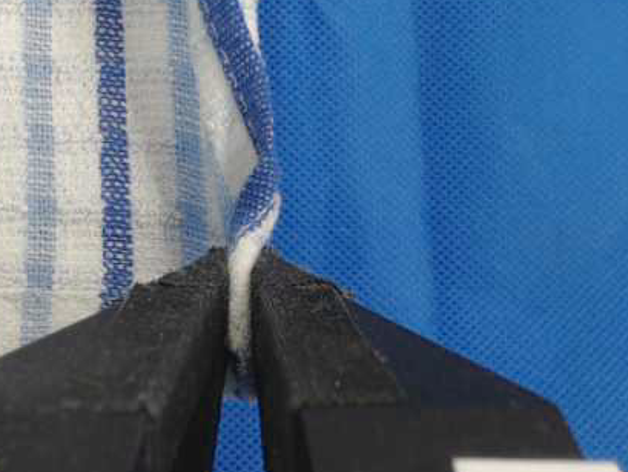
Seen from the camera, the spot at (516, 422) lies at a depth of 3 in.
The depth of the spot at (608, 440) is 8 in.
The depth of the spot at (99, 220) is 7 in.
